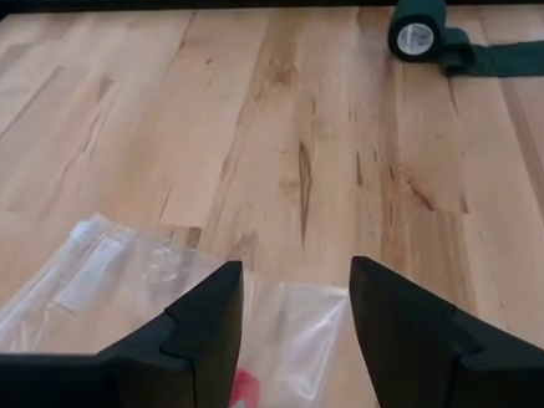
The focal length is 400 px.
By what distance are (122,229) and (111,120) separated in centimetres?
13.7

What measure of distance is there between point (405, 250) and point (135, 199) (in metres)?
0.203

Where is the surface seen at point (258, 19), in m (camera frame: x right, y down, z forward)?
(-0.017, -0.222, 0.487)

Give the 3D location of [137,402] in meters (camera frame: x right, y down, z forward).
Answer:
(-0.012, 0.018, 0.036)

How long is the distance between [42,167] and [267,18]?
307mm

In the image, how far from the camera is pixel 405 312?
74 mm

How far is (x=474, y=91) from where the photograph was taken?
36.6 cm

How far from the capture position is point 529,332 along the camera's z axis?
226 mm

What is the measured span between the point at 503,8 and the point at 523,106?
186 millimetres

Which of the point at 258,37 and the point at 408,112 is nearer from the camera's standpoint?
the point at 408,112

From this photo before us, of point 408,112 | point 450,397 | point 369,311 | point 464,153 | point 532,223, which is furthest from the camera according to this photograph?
point 408,112

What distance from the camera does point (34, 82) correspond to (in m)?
0.433

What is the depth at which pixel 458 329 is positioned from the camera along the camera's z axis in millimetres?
67

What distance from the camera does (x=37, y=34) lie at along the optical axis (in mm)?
508

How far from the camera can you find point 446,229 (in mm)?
274

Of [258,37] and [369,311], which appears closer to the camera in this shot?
[369,311]

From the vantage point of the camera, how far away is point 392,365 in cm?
8.0

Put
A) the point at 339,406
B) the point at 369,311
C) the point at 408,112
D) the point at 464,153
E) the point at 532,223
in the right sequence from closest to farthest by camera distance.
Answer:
the point at 369,311, the point at 339,406, the point at 532,223, the point at 464,153, the point at 408,112

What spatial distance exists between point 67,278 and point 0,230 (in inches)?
3.19

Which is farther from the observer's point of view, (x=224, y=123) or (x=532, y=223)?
(x=224, y=123)

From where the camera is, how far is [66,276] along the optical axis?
272 mm

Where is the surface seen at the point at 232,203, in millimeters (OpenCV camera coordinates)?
(-30, 0, 303)

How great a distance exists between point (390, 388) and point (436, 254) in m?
0.199
